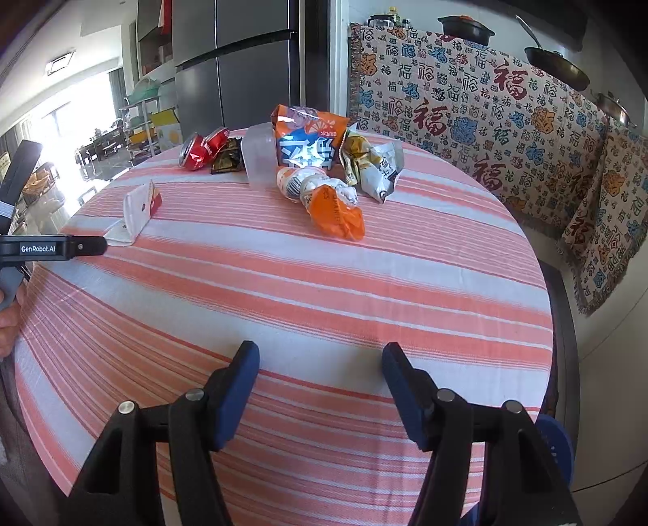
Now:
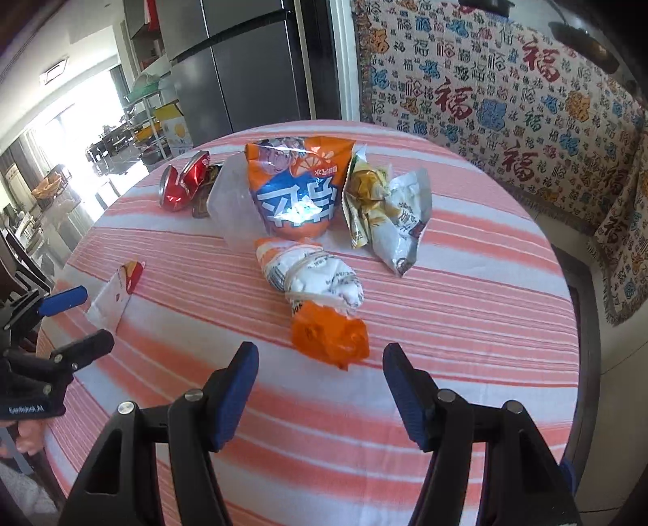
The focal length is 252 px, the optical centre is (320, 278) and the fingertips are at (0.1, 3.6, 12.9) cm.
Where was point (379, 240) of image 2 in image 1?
[366, 178]
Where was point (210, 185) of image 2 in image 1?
[228, 150]
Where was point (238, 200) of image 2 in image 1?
[263, 144]
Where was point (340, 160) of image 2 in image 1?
[339, 129]
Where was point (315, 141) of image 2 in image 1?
[323, 113]
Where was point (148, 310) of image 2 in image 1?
[167, 226]
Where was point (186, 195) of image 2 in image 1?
[209, 155]
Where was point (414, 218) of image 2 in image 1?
[391, 167]
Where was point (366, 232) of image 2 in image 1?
[356, 175]
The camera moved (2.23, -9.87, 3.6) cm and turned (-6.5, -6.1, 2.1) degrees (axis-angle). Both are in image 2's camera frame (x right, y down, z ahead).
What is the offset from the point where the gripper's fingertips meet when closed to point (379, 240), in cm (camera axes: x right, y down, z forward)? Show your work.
Same point in image 1: (366, 178)
Lens distortion: too large to triangulate
Estimated depth ≈ 17.7 cm
Right of the camera = (x - centre x) × depth / focal length = (379 - 320) × 17.7 / 252 = 4.1 cm
Down from the camera = (y - centre y) × depth / focal length = (240 - 278) × 17.7 / 252 = -2.7 cm
Offset = (right, down, depth) - fingertips = (4.1, -2.7, 17.7) - (0.1, 3.6, 12.9) = (4.0, -6.3, 4.8) cm
Would closing now pinch that exact spot? no
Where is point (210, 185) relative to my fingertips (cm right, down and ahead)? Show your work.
Same point in image 1: (228, 150)
Lens distortion: too large to triangulate
Estimated depth ≈ 24.0 cm
Right of the camera ≈ -12.0 cm
Down from the camera ≈ -10.1 cm
Offset = (right, down, depth) - fingertips = (-12.0, -10.1, 24.0) - (0.1, 3.6, 12.9) = (-12.1, -13.7, 11.1) cm
Would closing now pinch that exact spot? no
